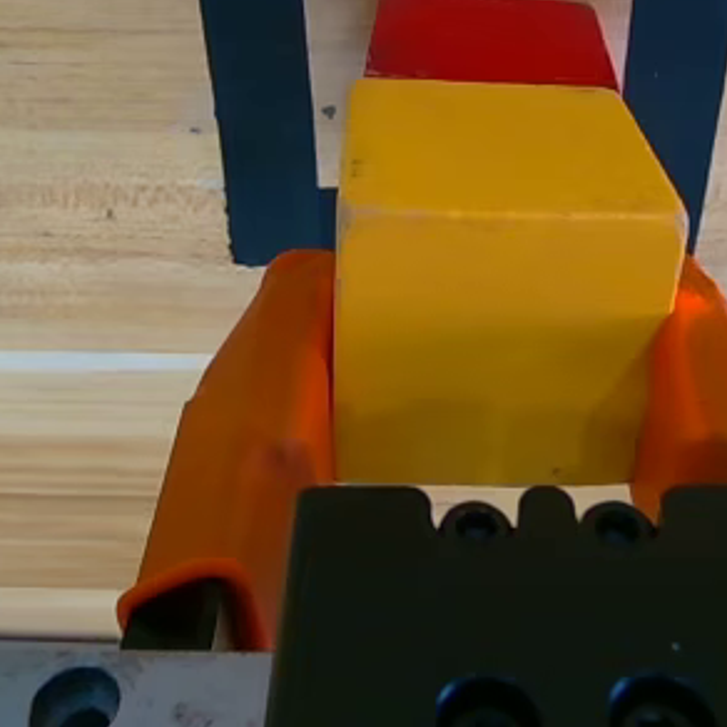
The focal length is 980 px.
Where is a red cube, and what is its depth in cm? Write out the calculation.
Position in the image: (489, 38)
Opposite edges: (374, 30), (602, 43)
Apparent size = √((602 - 374)² + (43 - 30)²) = 228 px
Real size ≈ 4.0 cm
Depth = focal length × real size / apparent size = 980 × 4.0 / 228 = 17.2 cm
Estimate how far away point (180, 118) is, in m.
0.199
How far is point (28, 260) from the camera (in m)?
0.220
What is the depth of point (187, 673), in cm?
7.9
